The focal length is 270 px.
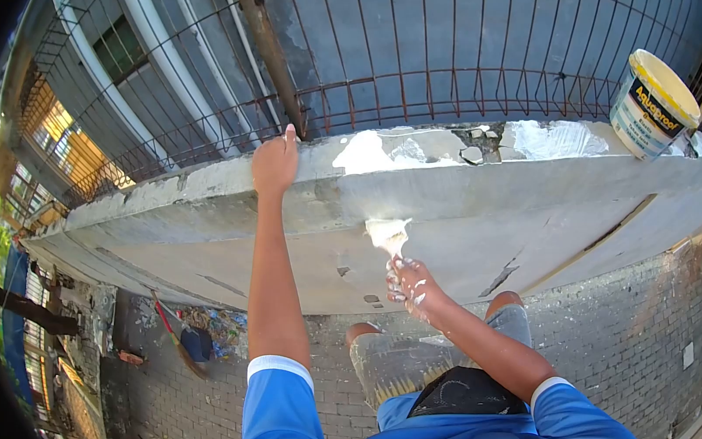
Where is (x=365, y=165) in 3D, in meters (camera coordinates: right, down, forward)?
(0.025, -0.096, 0.475)

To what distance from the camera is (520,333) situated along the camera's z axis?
20.40 inches

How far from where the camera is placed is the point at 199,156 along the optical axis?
886 mm

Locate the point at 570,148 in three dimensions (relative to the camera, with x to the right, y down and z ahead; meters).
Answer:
(0.406, -0.130, 0.365)

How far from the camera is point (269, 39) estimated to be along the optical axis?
22.53 inches

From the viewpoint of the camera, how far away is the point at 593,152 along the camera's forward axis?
34.6 centimetres

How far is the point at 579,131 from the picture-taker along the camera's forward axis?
0.369m

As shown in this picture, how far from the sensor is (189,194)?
0.520 metres

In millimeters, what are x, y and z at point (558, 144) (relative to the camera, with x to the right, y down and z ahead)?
(380, -137, 375)

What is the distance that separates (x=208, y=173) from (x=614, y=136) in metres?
0.901

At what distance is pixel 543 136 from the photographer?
0.389 metres

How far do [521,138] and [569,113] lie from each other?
19.81 inches

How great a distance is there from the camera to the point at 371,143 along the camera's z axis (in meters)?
0.472

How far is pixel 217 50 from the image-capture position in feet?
3.069
